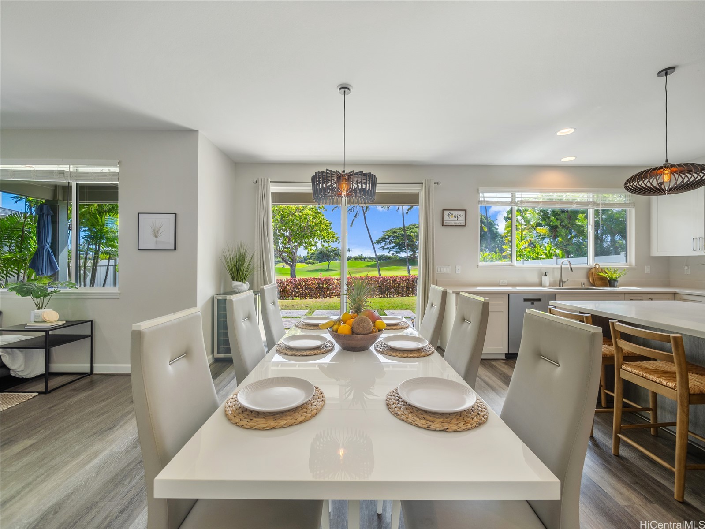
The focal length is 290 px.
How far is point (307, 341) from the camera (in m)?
1.809
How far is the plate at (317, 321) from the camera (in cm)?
227.3
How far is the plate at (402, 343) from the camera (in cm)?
168.7
